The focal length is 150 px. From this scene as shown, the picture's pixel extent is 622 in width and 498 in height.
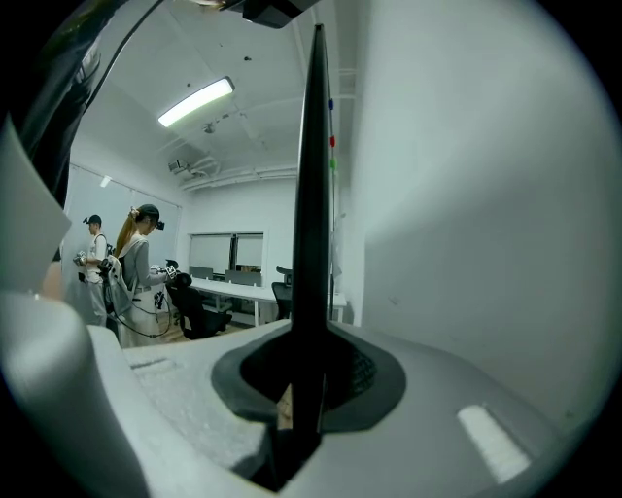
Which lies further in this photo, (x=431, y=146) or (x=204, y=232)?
(x=204, y=232)

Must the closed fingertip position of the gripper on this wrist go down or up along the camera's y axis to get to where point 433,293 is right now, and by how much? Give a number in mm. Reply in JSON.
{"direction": "down", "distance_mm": 70}

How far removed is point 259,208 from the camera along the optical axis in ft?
8.781

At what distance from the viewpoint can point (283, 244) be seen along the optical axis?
2.576 meters

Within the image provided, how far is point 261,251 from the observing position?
2679mm

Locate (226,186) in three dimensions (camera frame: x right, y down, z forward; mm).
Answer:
(-1841, -1388, 2793)

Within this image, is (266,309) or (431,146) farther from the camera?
(266,309)

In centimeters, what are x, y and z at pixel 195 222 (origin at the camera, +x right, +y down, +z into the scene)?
(-265.7, -64.0, 283.6)

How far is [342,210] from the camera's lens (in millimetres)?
2357

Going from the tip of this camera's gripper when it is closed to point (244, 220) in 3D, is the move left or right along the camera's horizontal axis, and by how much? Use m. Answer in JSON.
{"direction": "left", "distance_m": 1.309}

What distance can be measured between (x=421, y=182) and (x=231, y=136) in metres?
3.192

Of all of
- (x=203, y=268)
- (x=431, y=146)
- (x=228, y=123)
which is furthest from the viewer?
(x=203, y=268)

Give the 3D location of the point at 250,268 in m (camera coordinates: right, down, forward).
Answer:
(-1.191, 0.365, 2.716)

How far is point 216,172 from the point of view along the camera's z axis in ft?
8.031

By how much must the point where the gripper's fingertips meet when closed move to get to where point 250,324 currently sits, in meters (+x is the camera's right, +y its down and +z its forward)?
(-1.184, 1.387, 2.449)

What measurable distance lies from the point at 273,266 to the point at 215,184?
83.43 inches

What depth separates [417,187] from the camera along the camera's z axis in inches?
17.02

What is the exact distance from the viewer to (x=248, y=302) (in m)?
2.640

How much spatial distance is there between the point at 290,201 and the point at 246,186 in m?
1.045

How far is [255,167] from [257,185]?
0.401 m

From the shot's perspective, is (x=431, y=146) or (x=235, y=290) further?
(x=235, y=290)

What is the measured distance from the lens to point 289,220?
2590 millimetres

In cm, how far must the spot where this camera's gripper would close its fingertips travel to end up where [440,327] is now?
41.6

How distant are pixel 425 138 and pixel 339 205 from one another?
81.42 inches

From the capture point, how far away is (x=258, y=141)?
2.279m

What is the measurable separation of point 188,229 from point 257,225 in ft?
6.056

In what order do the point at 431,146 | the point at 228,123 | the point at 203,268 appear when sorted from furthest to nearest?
the point at 203,268 → the point at 228,123 → the point at 431,146
